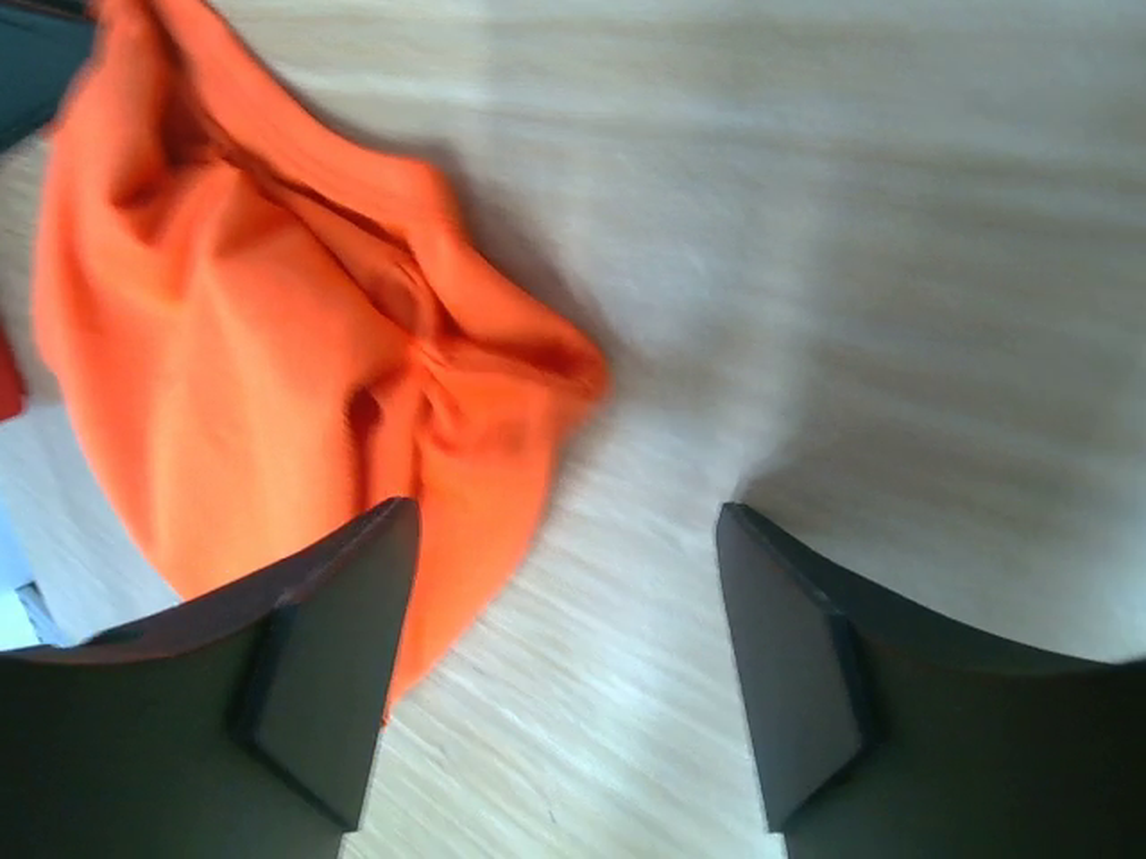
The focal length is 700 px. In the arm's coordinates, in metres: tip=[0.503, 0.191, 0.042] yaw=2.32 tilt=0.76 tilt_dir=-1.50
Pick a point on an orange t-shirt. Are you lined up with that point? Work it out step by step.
Orange t-shirt: pixel (283, 348)
Where the gripper would land if lowered vertically: (621, 473)
Offset right in the image ≈ -0.076 m
Offset up in the image ≈ 0.026 m
Image right, in the arm's axes = (cos(yaw), sin(yaw)) = (cos(2.32), sin(2.32)) = (-0.681, 0.732)
Image up, in the arm's axes = (-sin(yaw), cos(yaw)) = (-0.732, -0.681)
Move = offset right · image right + offset up · image up = -0.076 · (-0.681, 0.732) + 0.026 · (-0.732, -0.681) = (0.033, -0.073) m
New position = tip + move = (0.503, 0.191) + (0.033, -0.073) = (0.536, 0.118) m
Distance to move = √(0.033² + (-0.073)²) = 0.080 m
Lined up (within 0.02 m)? 0.080 ≥ 0.02, so no
